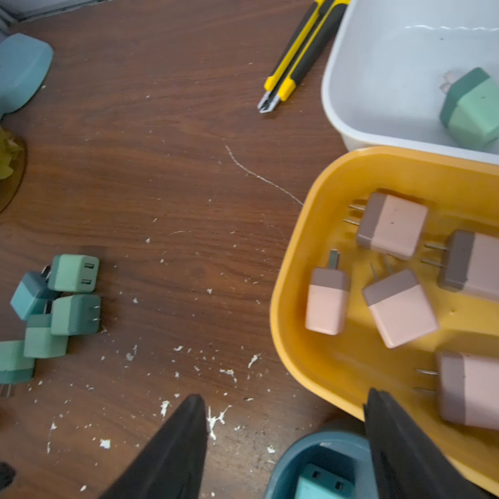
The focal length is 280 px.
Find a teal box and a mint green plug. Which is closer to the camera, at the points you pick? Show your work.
Teal box: at (74, 310), depth ≈ 32.6 cm
Mint green plug: at (479, 113), depth ≈ 20.6 cm
Compare the depths: 20.6 < 32.6
Closer: mint green plug
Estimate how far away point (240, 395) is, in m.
0.266
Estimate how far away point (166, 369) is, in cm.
29.8
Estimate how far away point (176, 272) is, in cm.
32.3
